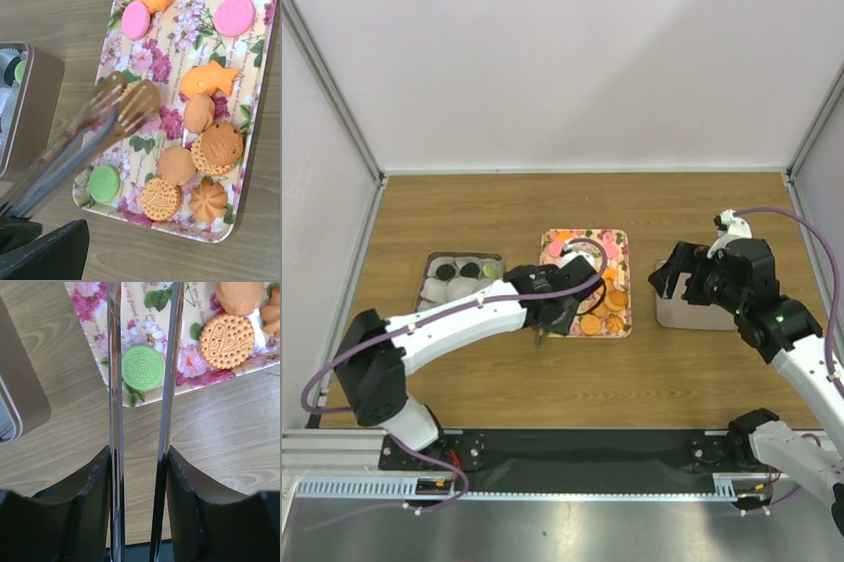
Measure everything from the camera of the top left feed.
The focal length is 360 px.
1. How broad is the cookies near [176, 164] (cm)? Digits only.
4.1
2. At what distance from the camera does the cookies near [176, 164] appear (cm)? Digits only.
37.1
